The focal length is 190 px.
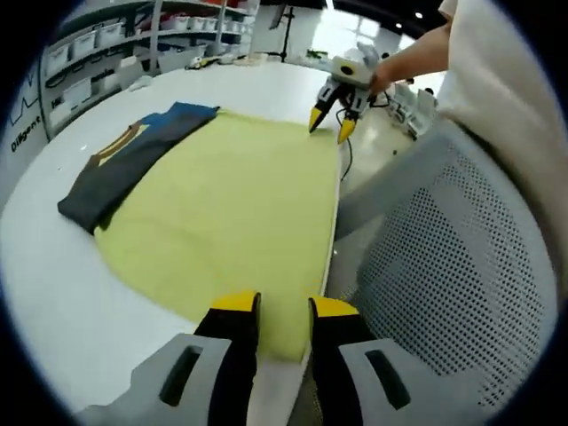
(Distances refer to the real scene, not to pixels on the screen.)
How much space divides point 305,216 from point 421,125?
2.290 meters

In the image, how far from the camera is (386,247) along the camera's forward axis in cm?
14.1

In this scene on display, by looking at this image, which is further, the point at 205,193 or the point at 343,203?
the point at 343,203

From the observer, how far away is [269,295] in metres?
0.142

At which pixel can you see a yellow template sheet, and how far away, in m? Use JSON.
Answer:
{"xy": [235, 213], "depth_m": 0.188}

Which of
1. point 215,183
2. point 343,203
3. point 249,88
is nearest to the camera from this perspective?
point 215,183

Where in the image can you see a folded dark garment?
(124, 164)

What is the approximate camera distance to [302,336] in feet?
0.404

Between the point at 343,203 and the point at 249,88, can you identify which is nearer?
the point at 343,203

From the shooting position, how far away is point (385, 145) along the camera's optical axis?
2539 mm

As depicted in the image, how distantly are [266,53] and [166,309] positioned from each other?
2103 millimetres

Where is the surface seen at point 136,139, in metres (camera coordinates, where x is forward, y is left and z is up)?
(0.247, 0.283, 0.135)

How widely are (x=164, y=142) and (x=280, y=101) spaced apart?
327 mm

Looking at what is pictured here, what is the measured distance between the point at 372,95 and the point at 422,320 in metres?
0.397

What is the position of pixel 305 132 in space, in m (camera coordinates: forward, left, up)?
(0.335, -0.034, 0.151)

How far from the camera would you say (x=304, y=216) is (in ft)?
0.659

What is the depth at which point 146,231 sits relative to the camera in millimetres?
152

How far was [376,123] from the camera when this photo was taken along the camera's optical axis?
3.220 m

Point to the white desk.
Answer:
[53,293]

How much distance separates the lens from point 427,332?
7.0cm
